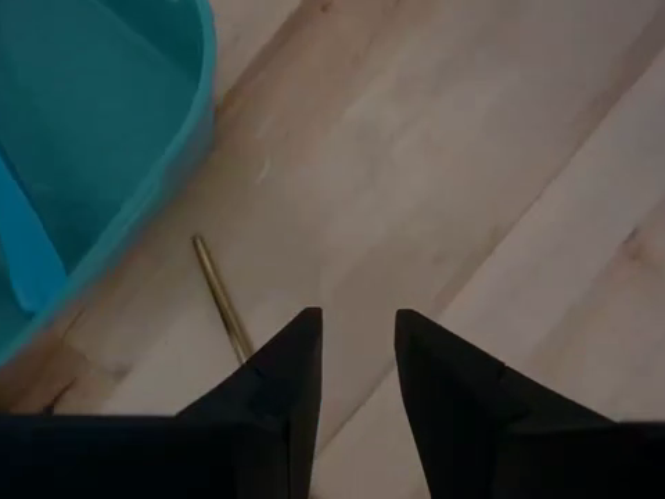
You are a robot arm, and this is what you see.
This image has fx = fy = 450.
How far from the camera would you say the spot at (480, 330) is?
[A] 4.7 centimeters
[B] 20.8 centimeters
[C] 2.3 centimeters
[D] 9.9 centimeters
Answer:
B
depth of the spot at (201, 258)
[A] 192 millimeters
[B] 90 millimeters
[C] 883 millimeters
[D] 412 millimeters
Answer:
A
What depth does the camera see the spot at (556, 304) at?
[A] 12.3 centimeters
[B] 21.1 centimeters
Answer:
B
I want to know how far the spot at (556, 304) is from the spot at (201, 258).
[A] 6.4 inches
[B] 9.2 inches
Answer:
A
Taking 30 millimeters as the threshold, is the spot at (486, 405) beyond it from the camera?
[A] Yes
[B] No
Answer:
A
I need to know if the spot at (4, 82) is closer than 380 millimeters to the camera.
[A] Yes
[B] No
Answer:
A
